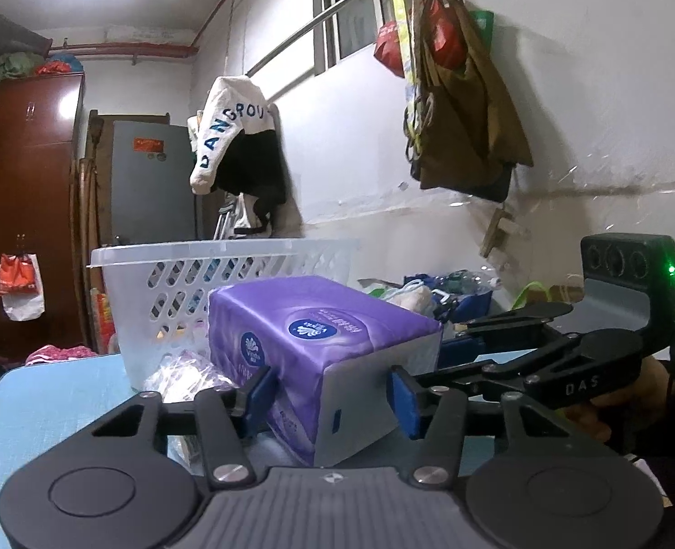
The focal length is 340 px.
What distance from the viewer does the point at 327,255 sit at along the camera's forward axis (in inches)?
13.57

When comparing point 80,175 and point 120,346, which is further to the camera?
point 80,175

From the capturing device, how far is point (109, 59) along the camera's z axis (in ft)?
7.075

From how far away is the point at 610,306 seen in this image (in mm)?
185

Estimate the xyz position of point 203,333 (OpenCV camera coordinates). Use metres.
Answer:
(-0.117, 0.051, 0.277)

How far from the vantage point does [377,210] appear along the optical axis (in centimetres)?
117.2

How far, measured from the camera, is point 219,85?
51.29 inches

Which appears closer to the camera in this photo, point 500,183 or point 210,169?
point 500,183

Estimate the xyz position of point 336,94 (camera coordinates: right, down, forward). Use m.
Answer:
(-0.001, -0.751, 1.273)

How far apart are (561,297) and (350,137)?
36.61 inches

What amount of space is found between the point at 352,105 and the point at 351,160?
9.16 inches

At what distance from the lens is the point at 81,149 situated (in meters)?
2.130

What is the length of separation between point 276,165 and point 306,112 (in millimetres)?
297

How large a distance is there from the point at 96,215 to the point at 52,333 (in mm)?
1019

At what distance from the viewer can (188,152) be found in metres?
2.613

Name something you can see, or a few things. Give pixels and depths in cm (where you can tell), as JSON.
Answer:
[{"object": "white plastic laundry basket", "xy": [221, 269], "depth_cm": 27.6}, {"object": "clear plastic bag", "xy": [189, 373]}]

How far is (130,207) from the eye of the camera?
2305 mm
